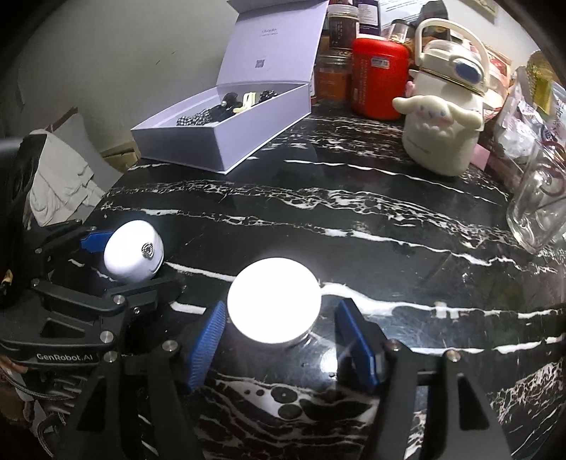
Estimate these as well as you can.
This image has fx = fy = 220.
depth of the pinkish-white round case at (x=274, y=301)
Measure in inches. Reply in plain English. In this image, the depth of the pinkish-white round case at (x=274, y=301) is roughly 4.3 in.
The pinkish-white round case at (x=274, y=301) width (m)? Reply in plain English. For the pinkish-white round case at (x=274, y=301), the width is 0.050 m.
